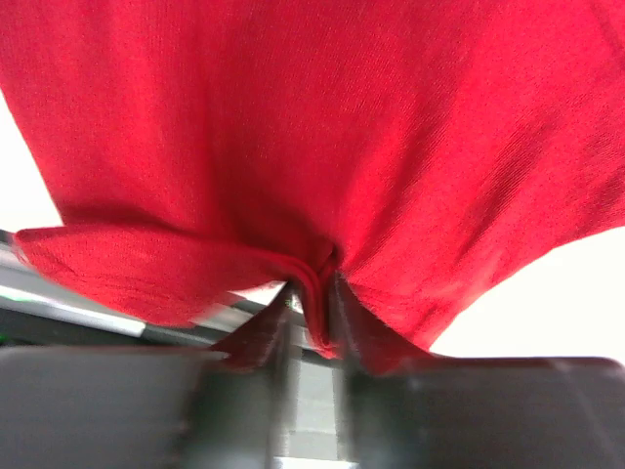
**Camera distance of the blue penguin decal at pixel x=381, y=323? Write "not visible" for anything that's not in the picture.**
not visible

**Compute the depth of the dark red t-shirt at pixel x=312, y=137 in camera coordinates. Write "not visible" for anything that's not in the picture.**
10.5 cm

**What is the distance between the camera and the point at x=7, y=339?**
13.7 cm

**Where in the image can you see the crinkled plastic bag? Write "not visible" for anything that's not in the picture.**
not visible

